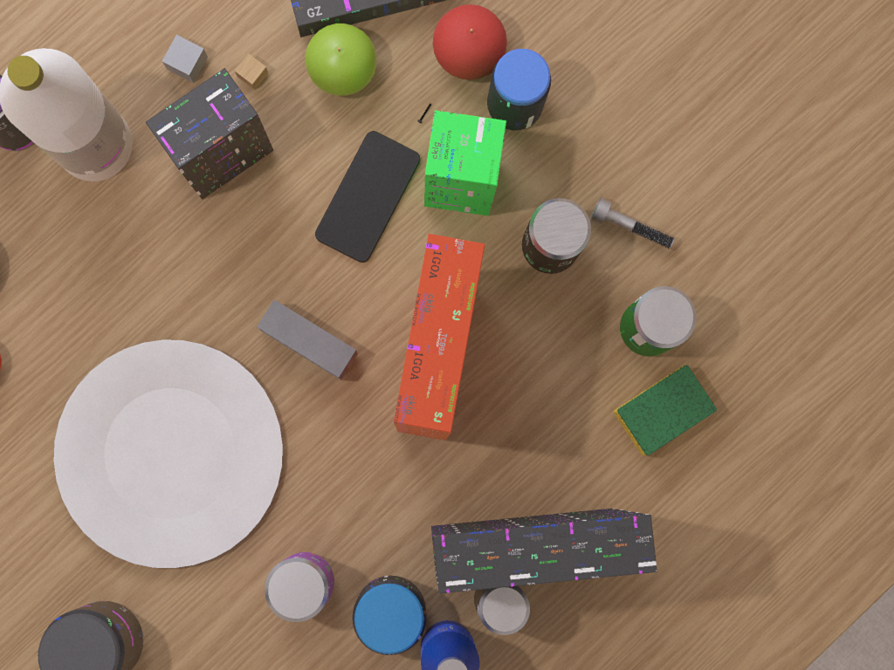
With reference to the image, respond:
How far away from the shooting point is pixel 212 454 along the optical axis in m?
1.69

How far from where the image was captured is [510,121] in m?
1.70

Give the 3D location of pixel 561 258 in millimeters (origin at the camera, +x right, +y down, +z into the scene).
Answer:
(122, -81, 1606)

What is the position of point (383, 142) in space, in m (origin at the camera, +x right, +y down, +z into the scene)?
(-0.072, -0.219, 1.726)

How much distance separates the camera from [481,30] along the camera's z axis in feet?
5.48

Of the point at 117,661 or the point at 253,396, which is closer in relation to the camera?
the point at 117,661

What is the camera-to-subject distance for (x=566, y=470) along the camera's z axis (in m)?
1.70

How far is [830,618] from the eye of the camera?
1.69 metres

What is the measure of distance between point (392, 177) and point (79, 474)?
1.583ft

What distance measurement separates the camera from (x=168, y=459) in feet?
5.55

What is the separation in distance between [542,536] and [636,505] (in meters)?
0.32

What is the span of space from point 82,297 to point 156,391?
13.6 centimetres

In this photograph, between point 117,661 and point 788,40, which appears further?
point 788,40

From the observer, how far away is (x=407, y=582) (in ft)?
5.38

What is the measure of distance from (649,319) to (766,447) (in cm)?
23.4

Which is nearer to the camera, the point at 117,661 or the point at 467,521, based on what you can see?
the point at 117,661

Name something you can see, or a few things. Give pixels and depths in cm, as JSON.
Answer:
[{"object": "jar", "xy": [389, 615], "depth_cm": 158.8}, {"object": "block", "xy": [184, 58], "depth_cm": 170.4}]

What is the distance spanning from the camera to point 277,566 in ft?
5.15
